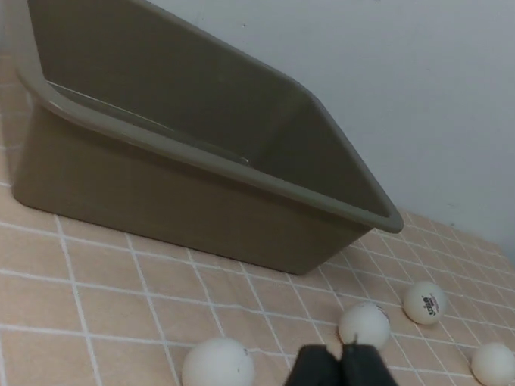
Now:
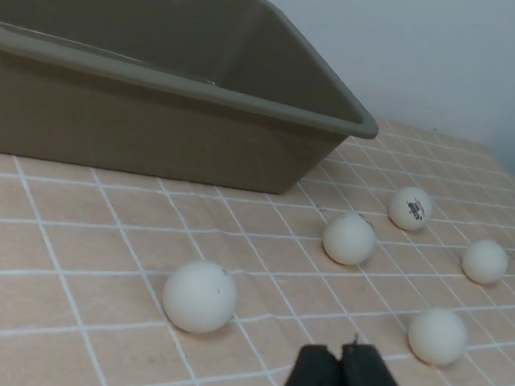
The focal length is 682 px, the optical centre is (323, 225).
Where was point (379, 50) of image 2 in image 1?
[407, 145]
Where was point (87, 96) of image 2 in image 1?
[136, 167]
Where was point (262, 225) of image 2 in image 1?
[281, 306]
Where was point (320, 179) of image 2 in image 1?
[340, 264]
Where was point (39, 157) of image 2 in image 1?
[79, 218]
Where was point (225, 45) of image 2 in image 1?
[263, 126]
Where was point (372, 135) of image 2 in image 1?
[396, 230]
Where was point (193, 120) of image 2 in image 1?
[230, 199]
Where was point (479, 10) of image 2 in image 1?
[507, 118]
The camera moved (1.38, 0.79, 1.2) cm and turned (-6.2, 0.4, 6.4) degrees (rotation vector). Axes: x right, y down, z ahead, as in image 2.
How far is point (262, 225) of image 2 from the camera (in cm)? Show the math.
In image 1: (281, 306)
Lens distortion: small
Corrected for the turn = (281, 306) rotated by (6.2, -0.4, -6.4) degrees = (282, 236)
Disparity in x = 282 - 262 = 20 px
Pixels from centre = 282 - 323 = -41 px
Depth = (focal length * move right - pixels from centre * move ahead) / disparity = (682 * 1.38 - (-41) * 1.2) / 20 = (941.16 - (-49.2)) / 20 = 990.36 / 20 = 49.5 cm
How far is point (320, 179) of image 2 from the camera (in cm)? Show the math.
In image 1: (340, 264)
Lens distortion: small
Corrected for the turn = (340, 264) rotated by (6.2, -0.4, -6.4) degrees = (335, 188)
Disparity in x = 335 - 320 = 15 px
Pixels from centre = 335 - 323 = 12 px
Depth = (focal length * move right - pixels from centre * move ahead) / disparity = (682 * 1.38 - 12 * 1.2) / 15 = (941.16 - 14.4) / 15 = 926.76 / 15 = 61.8 cm
